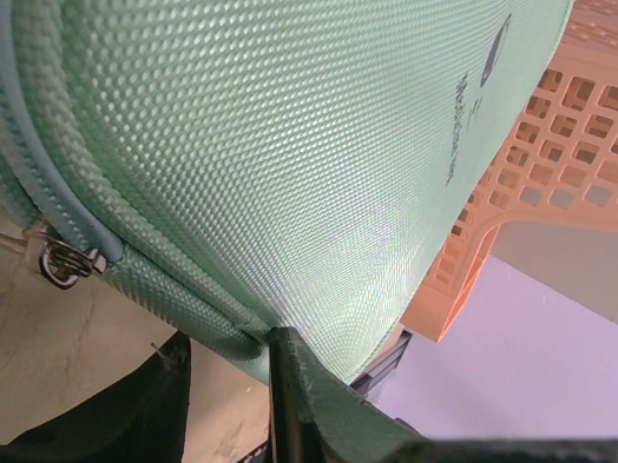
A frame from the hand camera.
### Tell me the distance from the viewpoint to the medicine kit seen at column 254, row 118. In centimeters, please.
9.8 centimeters

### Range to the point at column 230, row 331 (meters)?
0.127 meters

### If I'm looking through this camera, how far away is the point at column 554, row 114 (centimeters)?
37.8 centimeters

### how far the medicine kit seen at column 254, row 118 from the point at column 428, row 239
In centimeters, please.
14.7 centimeters

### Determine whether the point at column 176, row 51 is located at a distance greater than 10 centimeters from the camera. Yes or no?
no

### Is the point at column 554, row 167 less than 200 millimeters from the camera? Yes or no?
no

